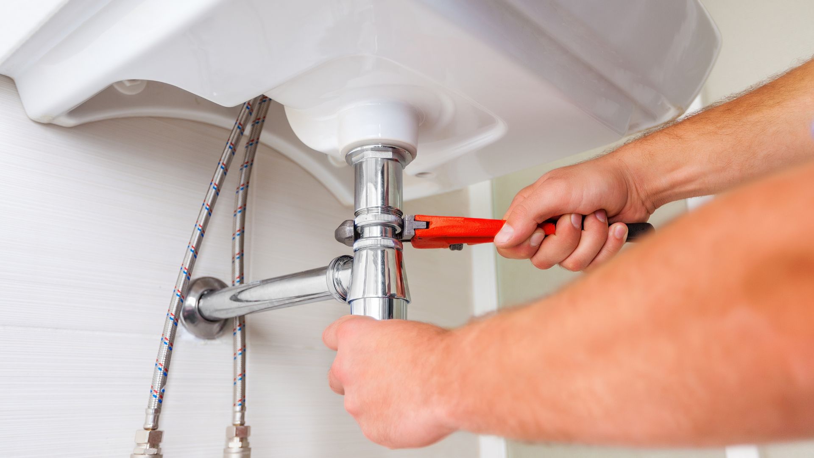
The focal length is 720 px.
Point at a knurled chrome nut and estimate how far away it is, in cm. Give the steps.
Location: (378, 154)
Endpoints: (345, 154), (412, 155)
Apparent span = √((412 − 345)² + (155 − 154)²) = 67 px
Real span ≈ 4.8 cm
Depth = focal length × real span / apparent span = 720 × 4.8 / 67 = 51.6 cm
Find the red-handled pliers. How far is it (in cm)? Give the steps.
Location: (475, 231)
Endpoints: (401, 234), (650, 229)
Apparent span = √((650 − 401)² + (234 − 229)²) = 249 px
Real span ≈ 17.9 cm
Depth = focal length × real span / apparent span = 720 × 17.9 / 249 = 51.8 cm
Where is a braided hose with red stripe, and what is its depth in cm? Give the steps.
Location: (188, 268)
Endpoints: (144, 427), (246, 102)
Apparent span = √((246 − 144)² + (427 − 102)²) = 341 px
Real span ≈ 26.9 cm
Depth = focal length × real span / apparent span = 720 × 26.9 / 341 = 56.8 cm
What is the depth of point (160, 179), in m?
0.623
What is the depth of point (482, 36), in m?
0.435
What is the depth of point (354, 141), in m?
0.512
